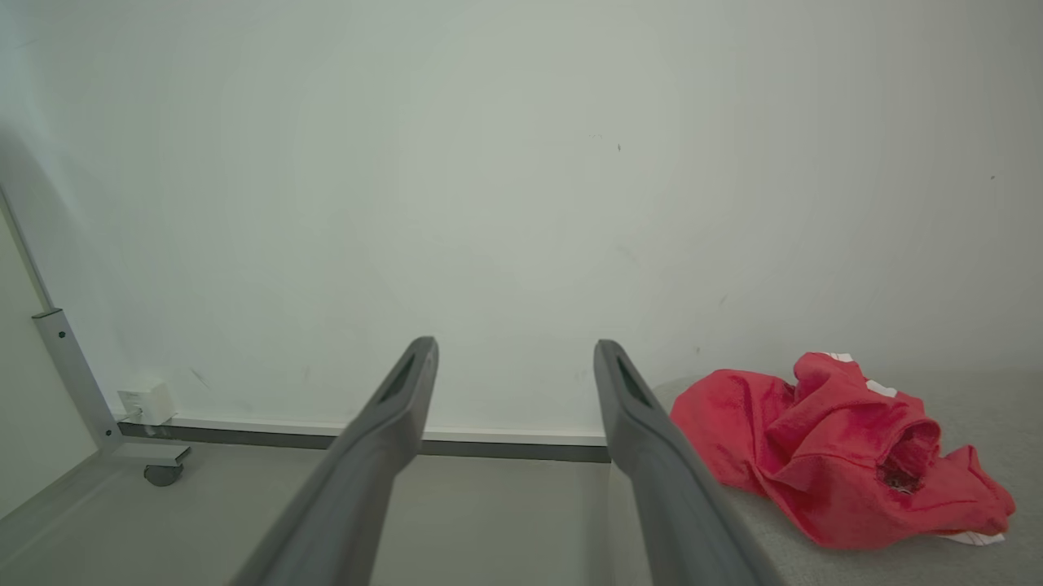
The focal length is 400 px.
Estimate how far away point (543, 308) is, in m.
0.706
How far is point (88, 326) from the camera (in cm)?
84.6
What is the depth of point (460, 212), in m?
0.658
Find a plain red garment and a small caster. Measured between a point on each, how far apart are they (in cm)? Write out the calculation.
Plain red garment: pixel (820, 444), depth ≈ 24.3 cm
Small caster: pixel (160, 474), depth ≈ 78.6 cm
Gap in the image plane ≈ 94.9 cm
Depth gap = 78.6 − 24.3 = 54.3 cm
Total distance = √(gap in the image plane² + depth gap²) = √(94.9² + 54.3²) = 109.3 cm
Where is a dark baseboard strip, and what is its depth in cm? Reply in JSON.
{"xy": [165, 432], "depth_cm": 89.8}
